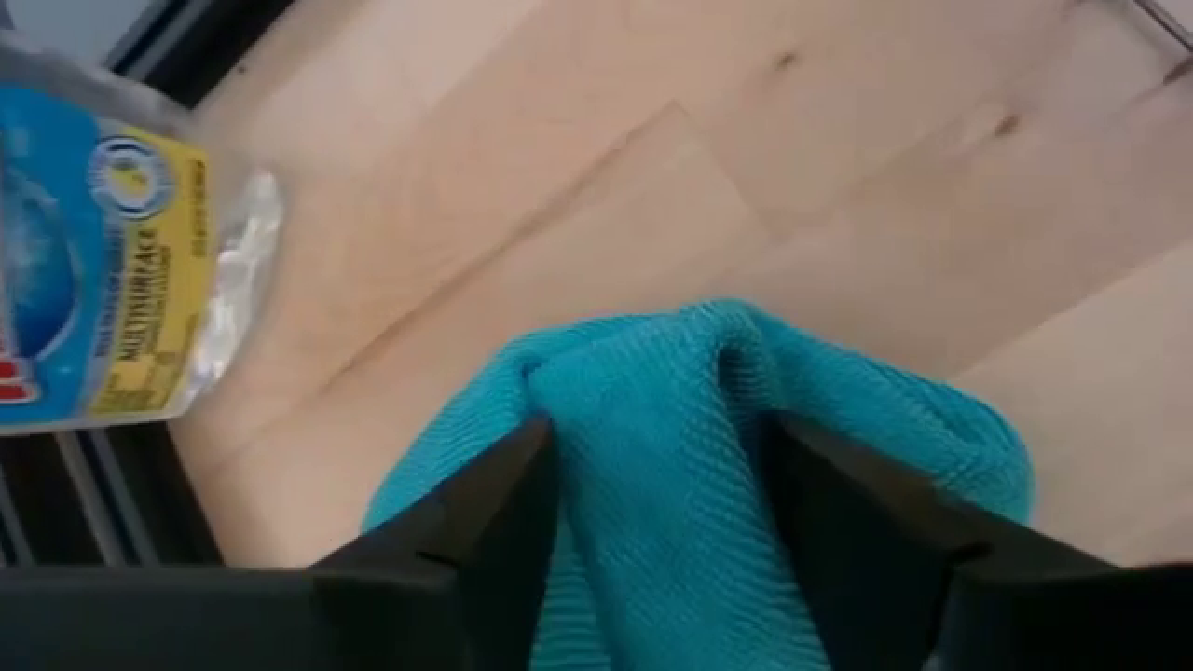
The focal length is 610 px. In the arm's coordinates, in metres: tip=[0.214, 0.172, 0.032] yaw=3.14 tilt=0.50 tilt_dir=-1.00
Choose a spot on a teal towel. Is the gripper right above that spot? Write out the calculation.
Teal towel: pixel (673, 595)
Where the gripper would land: (657, 446)
Offset right in the picture ≈ 0.004 m
Offset up in the picture ≈ -0.025 m
Picture right, in the arm's axes = (cos(yaw), sin(yaw)) = (cos(3.14), sin(3.14)) = (-1.000, 0.002)
Picture up, in the arm's axes = (-sin(yaw), cos(yaw)) = (-0.002, -1.000)
Move = offset right × picture right + offset up × picture up = 0.004 × (-1.000, 0.002) + (-0.025) × (-0.002, -1.000) = (-0.004, 0.025) m
New position = tip + move = (0.214, 0.172) + (-0.004, 0.025) = (0.210, 0.197) m
Distance to move = √((-0.004)² + 0.025²) = 0.025 m
Lined up (within 0.02 m)? 0.025 ≥ 0.02, so no
